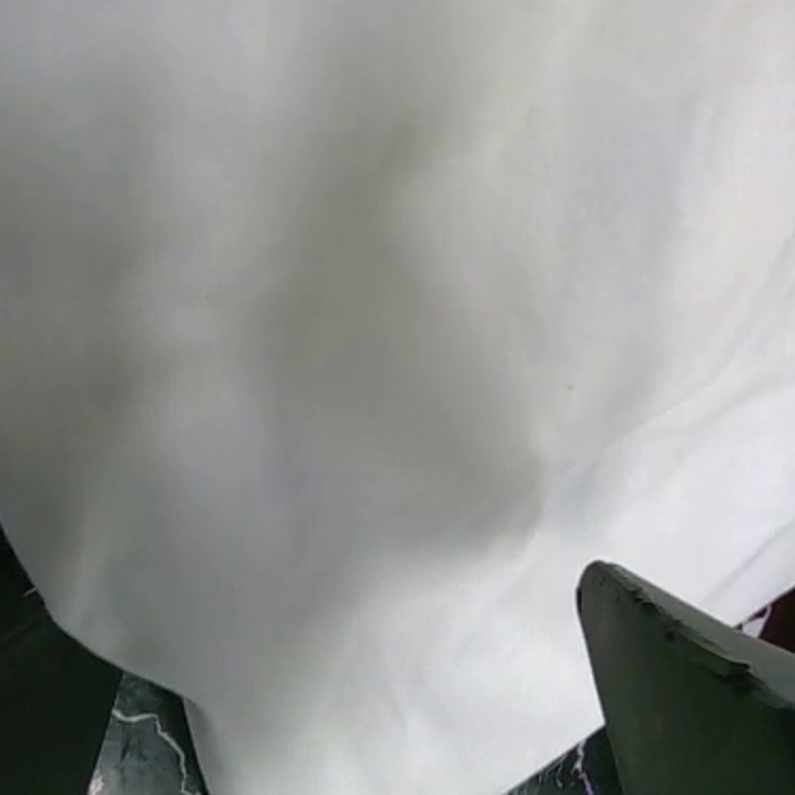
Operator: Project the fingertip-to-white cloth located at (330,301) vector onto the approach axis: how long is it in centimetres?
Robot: 3.2 centimeters
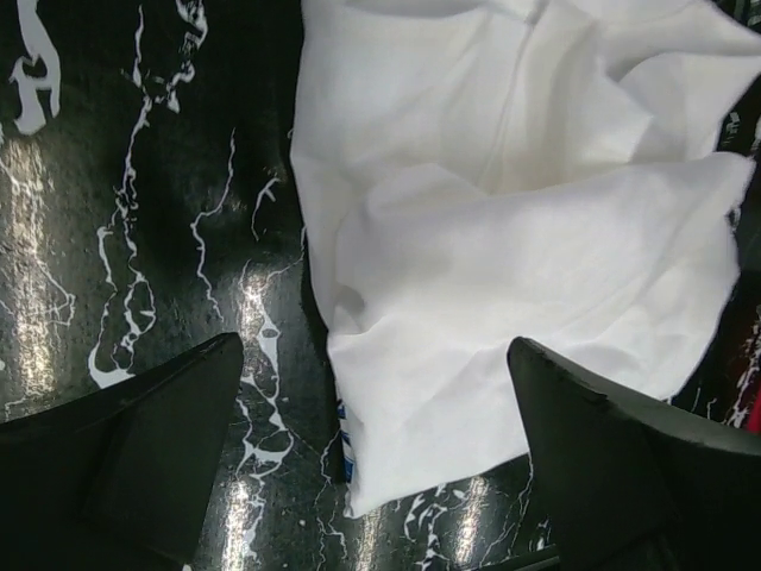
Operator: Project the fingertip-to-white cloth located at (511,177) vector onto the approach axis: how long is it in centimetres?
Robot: 11.6 centimeters
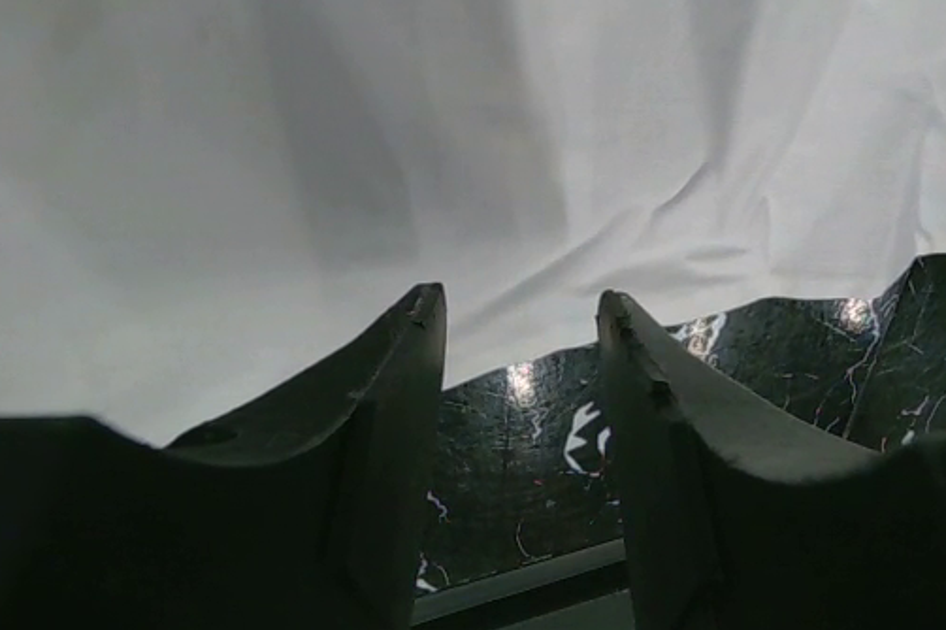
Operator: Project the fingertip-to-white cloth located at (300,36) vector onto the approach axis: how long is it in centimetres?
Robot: 2.3 centimeters
